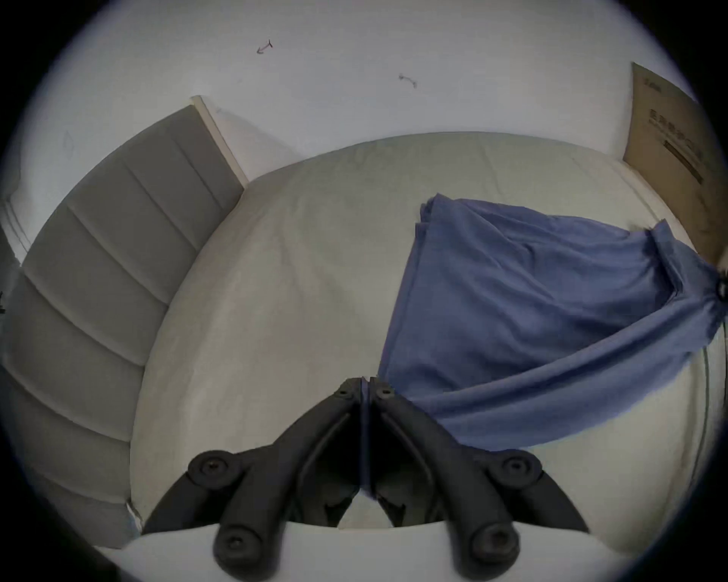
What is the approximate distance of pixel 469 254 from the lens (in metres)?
0.211

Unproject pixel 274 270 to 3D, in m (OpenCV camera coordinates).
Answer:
(-0.128, -0.030, 0.290)

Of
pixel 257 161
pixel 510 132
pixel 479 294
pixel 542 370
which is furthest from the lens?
pixel 257 161

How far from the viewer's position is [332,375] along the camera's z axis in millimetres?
186

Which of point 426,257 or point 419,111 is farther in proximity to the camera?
point 419,111

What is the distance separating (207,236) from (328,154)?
41.0cm

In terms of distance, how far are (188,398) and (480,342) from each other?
0.353m

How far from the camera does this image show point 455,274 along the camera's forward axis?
20.5cm

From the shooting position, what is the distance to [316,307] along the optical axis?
233mm

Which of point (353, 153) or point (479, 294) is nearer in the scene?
point (479, 294)

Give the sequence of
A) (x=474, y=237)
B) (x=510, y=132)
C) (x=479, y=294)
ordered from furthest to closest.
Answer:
1. (x=510, y=132)
2. (x=474, y=237)
3. (x=479, y=294)

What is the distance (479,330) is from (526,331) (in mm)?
46

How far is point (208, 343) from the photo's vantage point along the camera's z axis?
247mm

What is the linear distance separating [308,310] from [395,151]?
42.8 cm

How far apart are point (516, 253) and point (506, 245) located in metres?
0.014

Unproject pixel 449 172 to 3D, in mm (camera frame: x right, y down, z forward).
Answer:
(154, -218, 333)

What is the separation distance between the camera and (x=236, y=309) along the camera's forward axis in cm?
26.7

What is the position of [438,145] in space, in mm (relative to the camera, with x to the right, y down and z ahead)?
(176, -348, 417)

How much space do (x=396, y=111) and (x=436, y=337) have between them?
60.0cm

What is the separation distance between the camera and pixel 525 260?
19.1 centimetres

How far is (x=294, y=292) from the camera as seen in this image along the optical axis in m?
0.255

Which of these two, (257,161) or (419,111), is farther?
(257,161)

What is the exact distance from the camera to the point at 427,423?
66mm
